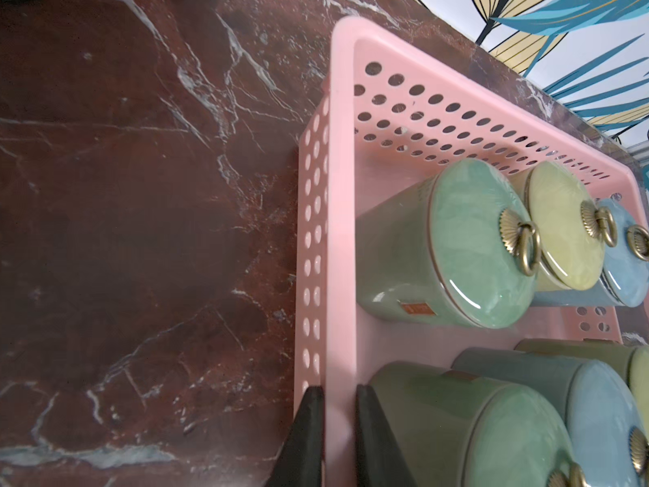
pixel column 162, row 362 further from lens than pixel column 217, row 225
no
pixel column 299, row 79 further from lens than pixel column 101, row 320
yes
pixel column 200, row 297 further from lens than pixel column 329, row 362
yes
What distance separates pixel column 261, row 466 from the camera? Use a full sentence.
The distance from the camera to pixel column 261, row 466 is 0.149 meters.
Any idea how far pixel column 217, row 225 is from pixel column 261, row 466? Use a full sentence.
The 3D distance between pixel column 217, row 225 and pixel column 261, row 466 comes to 0.125 meters.
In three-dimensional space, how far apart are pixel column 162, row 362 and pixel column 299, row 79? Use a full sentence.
The distance of pixel column 162, row 362 from pixel column 299, row 79 is about 0.191 meters.
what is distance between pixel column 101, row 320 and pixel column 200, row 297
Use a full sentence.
A string stretched from pixel column 101, row 320 to pixel column 200, row 297 would measure 0.042 meters.
